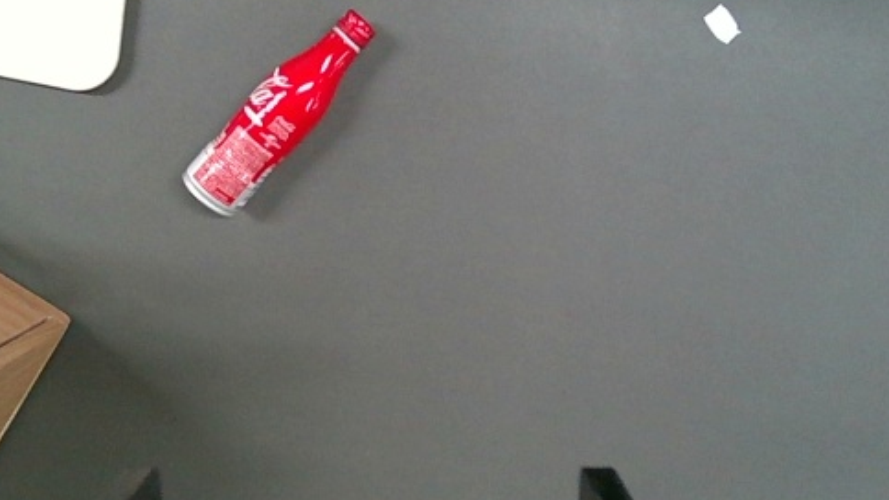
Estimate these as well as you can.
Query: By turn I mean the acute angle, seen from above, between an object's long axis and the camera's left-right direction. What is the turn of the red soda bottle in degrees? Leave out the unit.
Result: 46
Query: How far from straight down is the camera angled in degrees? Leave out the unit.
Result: 12
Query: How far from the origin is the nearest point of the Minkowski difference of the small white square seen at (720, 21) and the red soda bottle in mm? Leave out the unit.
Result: 268
